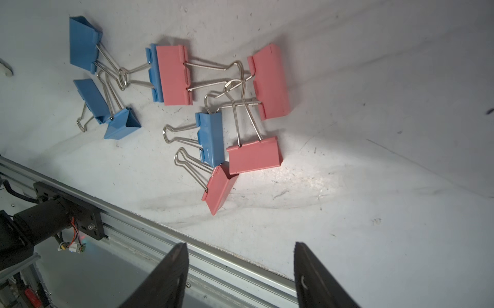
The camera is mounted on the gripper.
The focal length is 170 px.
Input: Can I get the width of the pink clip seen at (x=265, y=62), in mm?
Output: About 25 mm, judging by the image.
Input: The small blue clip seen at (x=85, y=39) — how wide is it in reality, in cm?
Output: Probably around 3.2 cm.
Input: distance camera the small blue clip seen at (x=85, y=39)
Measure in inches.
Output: 7.5 in, roughly.
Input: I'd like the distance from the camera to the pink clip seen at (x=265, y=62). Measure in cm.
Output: The depth is 13.2 cm.
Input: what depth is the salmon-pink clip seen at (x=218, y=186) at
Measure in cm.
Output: Its depth is about 18.5 cm.
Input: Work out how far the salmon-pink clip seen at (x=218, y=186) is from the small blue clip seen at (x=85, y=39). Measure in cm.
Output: It comes to 21.3 cm.
